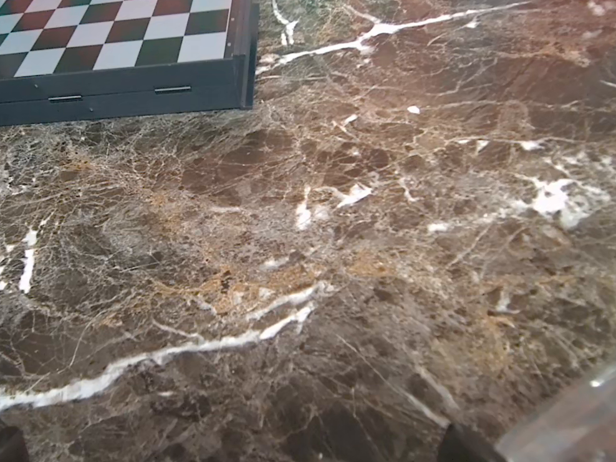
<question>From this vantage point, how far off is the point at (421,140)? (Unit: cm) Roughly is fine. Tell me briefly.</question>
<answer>Seen from the camera, the point at (421,140) lies at a depth of 25cm.</answer>
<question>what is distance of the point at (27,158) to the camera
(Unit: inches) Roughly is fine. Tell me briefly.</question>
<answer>The range from the camera to the point at (27,158) is 10in.</answer>
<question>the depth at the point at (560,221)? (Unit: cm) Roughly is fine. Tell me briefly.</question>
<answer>The point at (560,221) sits 22cm from the camera.</answer>
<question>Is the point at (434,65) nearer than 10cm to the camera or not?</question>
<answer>No.</answer>
